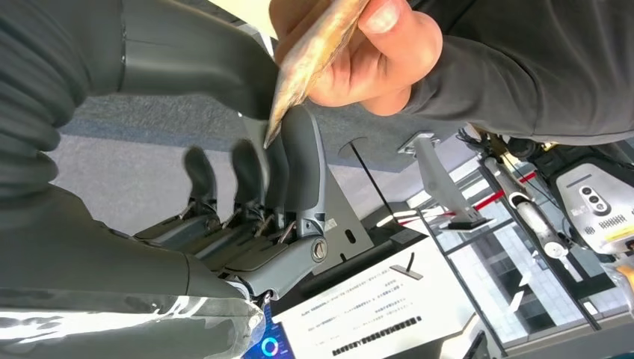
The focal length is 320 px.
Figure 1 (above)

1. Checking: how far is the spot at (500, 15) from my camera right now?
0.369 m
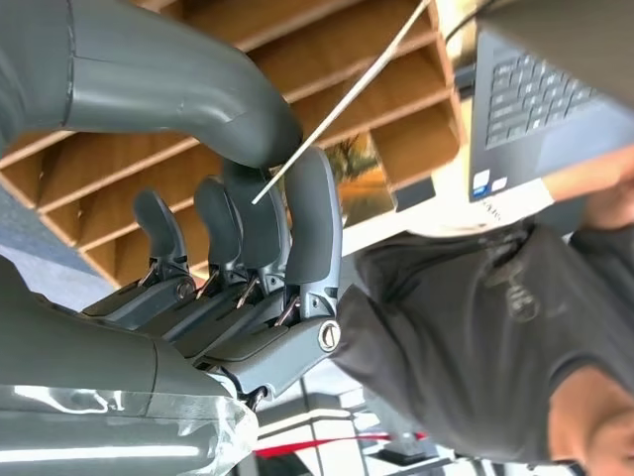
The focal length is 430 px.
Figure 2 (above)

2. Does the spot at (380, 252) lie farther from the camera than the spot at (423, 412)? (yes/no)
yes
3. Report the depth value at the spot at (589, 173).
0.428 m
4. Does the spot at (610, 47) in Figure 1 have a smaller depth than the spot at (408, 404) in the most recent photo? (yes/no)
yes
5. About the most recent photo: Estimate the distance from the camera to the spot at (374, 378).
0.482 m
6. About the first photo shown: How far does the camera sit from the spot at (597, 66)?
0.326 m
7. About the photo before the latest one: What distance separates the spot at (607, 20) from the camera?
0.320 m
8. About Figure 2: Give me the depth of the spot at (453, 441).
0.458 m
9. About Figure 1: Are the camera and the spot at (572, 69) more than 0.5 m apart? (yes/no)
no
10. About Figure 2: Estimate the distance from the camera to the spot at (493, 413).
0.448 m
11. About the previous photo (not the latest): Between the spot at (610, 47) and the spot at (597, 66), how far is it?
0.019 m
